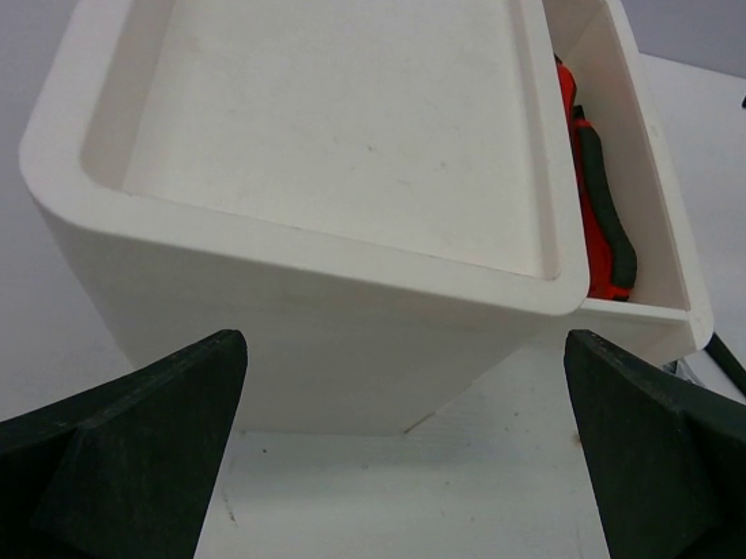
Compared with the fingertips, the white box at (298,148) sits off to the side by 43mm left.
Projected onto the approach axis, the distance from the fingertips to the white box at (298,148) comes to 89mm.
